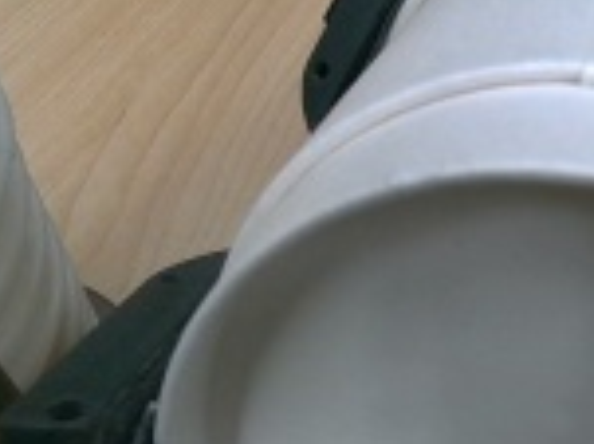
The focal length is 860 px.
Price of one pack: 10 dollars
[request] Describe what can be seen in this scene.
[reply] A round white object with a raised rim fills much of the view, with dark gripper fingers beside it. Behind it is a light wood-grain surface, and part of another pale, ridged object shows at the left edge.
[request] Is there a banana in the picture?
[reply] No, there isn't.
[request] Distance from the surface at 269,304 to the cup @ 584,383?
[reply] 2.5 cm.
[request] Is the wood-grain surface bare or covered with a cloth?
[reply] The wood-grain surface is bare, with no cloth over it.
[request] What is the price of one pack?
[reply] 10 dollars
